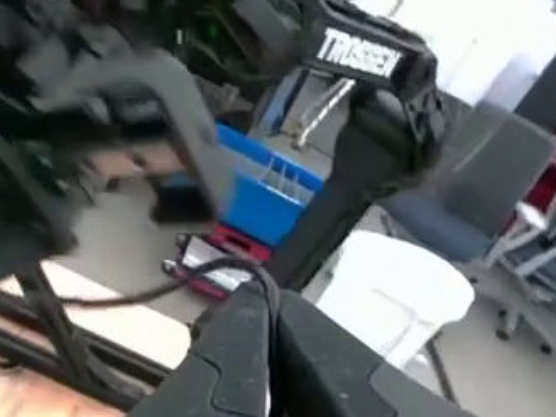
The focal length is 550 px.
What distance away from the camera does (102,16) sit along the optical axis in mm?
218

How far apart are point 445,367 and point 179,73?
2.778 metres

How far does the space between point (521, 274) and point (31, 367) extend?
323.6 cm

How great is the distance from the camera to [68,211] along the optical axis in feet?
0.591

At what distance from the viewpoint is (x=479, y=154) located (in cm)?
285.6

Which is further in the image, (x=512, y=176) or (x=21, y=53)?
(x=512, y=176)

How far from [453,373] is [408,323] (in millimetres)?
1144

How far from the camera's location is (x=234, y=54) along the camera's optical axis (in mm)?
279

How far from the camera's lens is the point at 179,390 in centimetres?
6.3

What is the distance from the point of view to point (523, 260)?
332.8 cm

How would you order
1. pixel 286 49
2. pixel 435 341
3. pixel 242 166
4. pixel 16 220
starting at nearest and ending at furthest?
pixel 16 220 → pixel 286 49 → pixel 242 166 → pixel 435 341

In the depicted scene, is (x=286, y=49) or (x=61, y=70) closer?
(x=61, y=70)

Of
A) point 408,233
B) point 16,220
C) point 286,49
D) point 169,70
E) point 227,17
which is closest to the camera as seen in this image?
point 169,70

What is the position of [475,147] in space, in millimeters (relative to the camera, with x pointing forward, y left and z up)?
(2889, -986, 306)

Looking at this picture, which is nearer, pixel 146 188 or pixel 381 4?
pixel 146 188

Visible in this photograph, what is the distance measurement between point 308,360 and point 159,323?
678 mm

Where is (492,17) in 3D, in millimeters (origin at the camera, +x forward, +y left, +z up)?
(4414, -1631, 1466)

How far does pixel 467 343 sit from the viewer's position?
9.897 ft

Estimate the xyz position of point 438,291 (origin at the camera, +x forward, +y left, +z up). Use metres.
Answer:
(1.770, -0.494, -0.259)

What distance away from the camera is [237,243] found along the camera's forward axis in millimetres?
2120

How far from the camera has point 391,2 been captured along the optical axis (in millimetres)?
4366

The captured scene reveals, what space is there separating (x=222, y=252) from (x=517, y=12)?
3.458 m

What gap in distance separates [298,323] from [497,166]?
9.559 ft
